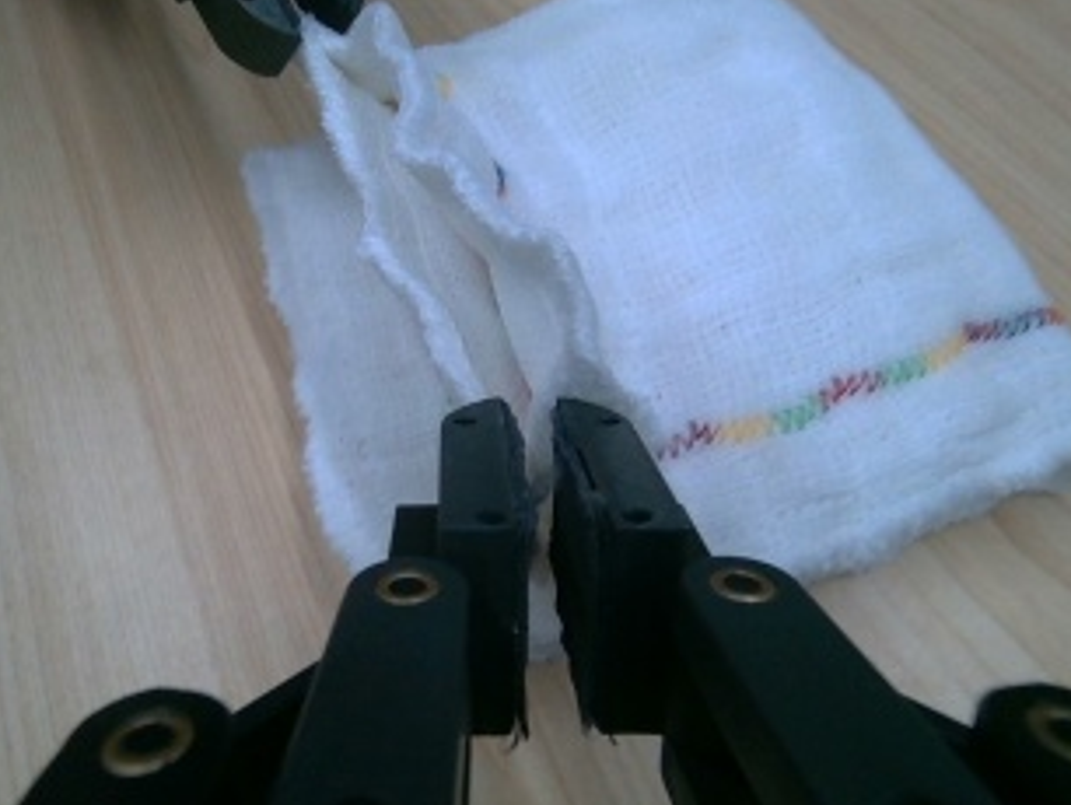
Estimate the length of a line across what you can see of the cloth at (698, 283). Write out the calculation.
Physical size: about 15.4 cm
Opposite edges: (271, 283), (1037, 283)
Apparent size = 1037 - 271 = 766 px
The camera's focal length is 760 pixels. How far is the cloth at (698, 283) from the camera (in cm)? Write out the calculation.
Depth = focal length * physical size / apparent size = 760 * 15.4 / 766 = 15.3 cm
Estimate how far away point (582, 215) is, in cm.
15.1
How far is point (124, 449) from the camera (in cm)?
15.1
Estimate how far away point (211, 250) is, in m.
0.177
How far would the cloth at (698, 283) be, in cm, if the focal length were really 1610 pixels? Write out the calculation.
Depth = focal length * physical size / apparent size = 1610 * 15.4 / 766 = 32.4 cm
